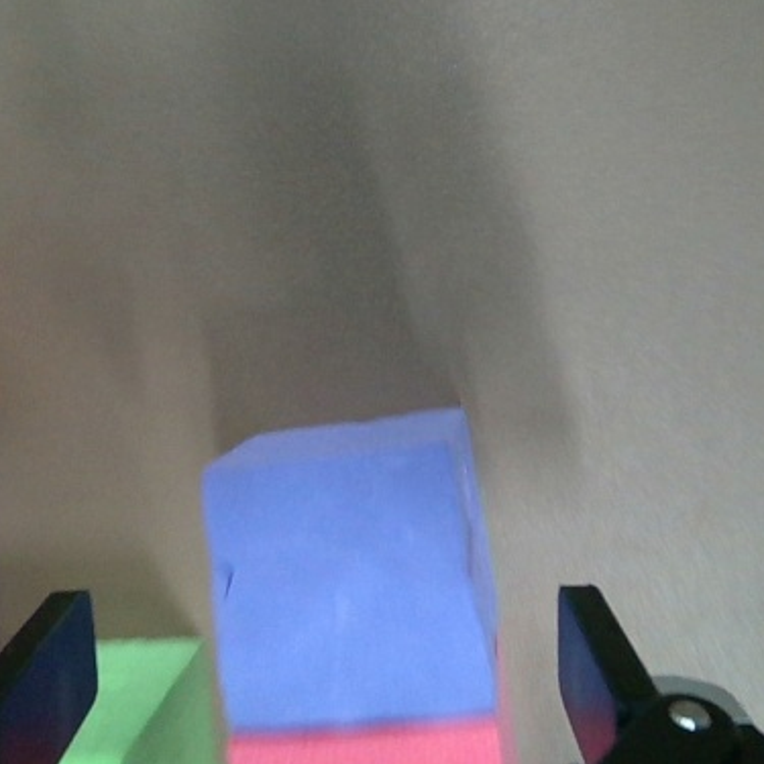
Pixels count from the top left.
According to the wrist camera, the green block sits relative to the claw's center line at 4.7 centimeters down.
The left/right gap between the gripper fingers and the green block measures 4.6 centimeters left.
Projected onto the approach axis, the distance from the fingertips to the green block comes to 2.1 centimeters.
